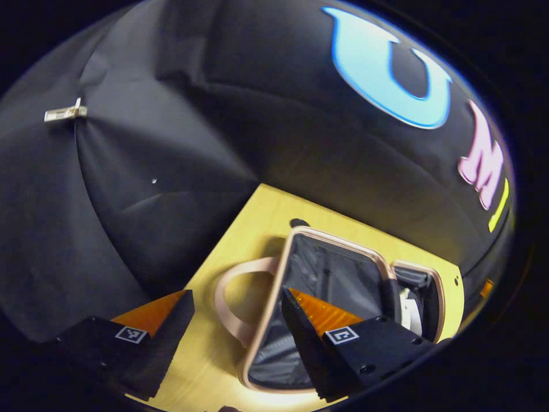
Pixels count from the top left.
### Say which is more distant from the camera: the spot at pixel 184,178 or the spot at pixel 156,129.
the spot at pixel 184,178

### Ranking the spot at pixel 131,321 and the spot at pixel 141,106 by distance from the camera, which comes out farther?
the spot at pixel 141,106

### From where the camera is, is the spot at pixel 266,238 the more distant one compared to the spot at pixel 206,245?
no

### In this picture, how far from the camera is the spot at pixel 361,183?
16.6 inches

